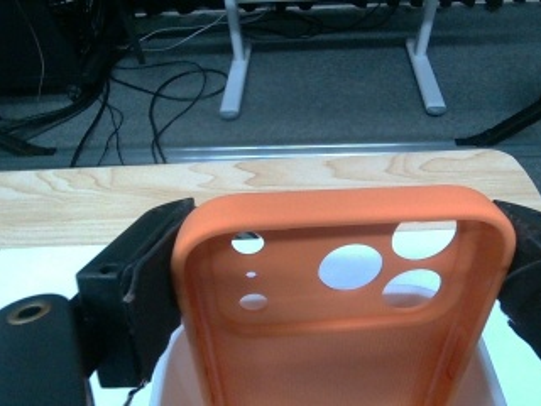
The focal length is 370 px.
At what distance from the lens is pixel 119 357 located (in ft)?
0.23

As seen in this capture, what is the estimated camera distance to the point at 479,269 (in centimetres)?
8.3

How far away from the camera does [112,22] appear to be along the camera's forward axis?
1.66 metres

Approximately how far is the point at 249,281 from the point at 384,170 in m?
0.25

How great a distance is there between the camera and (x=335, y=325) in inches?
3.75

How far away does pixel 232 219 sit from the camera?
74mm

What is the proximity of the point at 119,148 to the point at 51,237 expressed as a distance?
3.618ft

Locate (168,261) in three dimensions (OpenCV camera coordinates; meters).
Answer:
(-0.021, 0.012, 0.079)

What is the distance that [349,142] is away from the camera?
48.46 inches

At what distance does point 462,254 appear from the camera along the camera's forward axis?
0.09m

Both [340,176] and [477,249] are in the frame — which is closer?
[477,249]

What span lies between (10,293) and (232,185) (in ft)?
0.54

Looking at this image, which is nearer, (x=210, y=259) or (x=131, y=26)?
(x=210, y=259)

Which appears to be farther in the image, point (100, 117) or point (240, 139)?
point (100, 117)

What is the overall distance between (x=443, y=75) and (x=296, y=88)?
60.2 cm

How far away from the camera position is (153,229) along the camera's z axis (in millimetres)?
81

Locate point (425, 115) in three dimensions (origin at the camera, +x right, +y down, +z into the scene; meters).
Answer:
(0.563, -0.317, 1.289)
